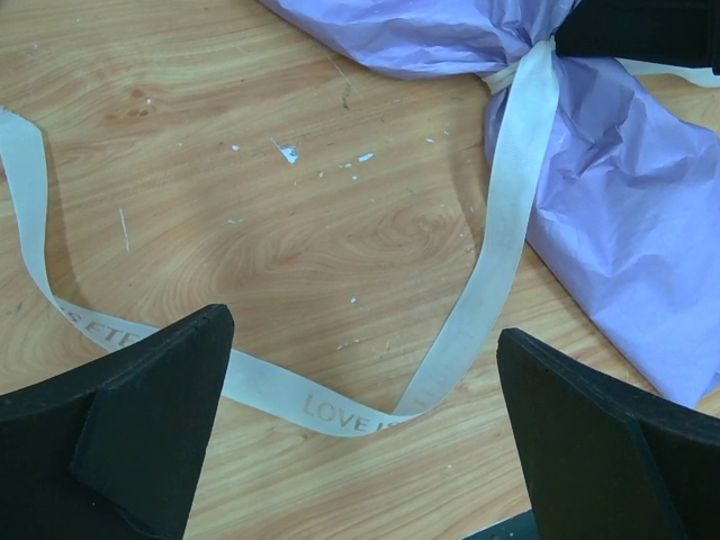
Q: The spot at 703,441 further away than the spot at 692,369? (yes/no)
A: No
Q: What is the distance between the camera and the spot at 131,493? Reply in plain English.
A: Estimated at 9.2 centimetres.
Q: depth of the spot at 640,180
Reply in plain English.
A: Depth: 24.2 centimetres.
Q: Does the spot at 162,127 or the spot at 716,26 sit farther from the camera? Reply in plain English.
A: The spot at 162,127 is more distant.
